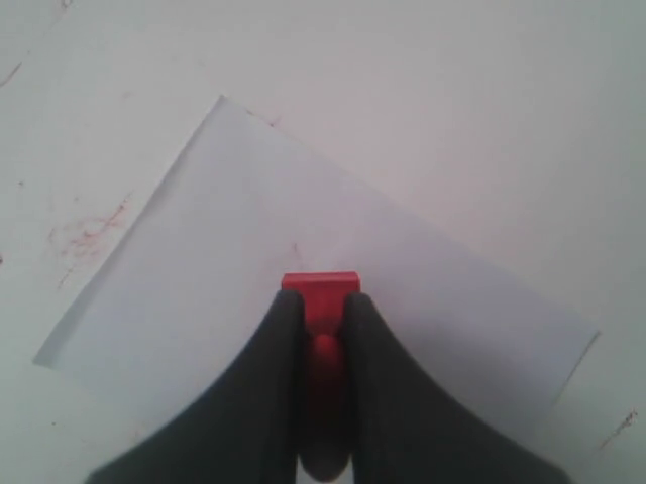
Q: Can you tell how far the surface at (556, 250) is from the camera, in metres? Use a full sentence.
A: In this image, the depth of the surface at (556, 250) is roughly 0.168m.
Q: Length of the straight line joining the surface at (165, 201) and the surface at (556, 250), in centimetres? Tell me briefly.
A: Straight-line distance, the surface at (165, 201) to the surface at (556, 250): 13.2cm.
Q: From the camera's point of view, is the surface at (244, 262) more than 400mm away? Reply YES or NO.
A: NO
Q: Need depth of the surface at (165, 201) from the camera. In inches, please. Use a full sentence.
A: In this image, the depth of the surface at (165, 201) is roughly 6.5in.
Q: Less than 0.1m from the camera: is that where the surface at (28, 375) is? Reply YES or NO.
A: NO
